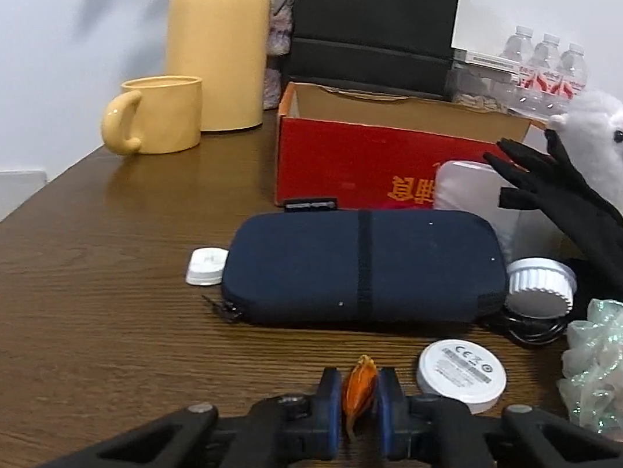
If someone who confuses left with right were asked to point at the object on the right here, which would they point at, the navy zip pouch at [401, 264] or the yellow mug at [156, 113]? the yellow mug
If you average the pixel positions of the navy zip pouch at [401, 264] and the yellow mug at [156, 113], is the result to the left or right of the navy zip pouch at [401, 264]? left
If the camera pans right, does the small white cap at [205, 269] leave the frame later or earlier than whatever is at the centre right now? earlier
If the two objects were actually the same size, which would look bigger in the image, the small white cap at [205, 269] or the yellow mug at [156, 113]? the small white cap
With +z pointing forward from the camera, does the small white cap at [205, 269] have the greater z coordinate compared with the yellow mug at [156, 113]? no
